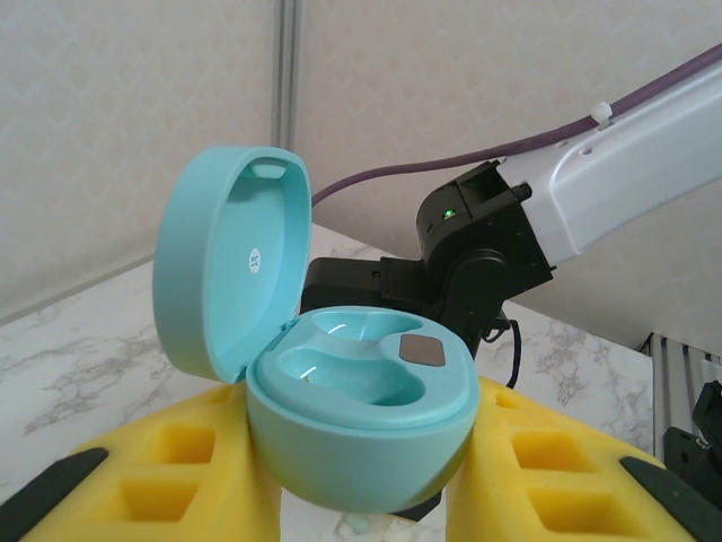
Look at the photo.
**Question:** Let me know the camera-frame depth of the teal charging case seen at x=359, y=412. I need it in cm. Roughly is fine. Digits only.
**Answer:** 6

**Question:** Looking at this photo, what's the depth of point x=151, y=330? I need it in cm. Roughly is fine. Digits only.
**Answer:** 55

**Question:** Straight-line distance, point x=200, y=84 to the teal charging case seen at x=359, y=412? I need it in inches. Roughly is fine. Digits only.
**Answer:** 29

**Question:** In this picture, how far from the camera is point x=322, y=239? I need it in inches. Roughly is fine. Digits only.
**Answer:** 32

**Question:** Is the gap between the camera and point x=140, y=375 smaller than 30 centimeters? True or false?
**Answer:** False

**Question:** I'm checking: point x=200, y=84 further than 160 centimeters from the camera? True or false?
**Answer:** False

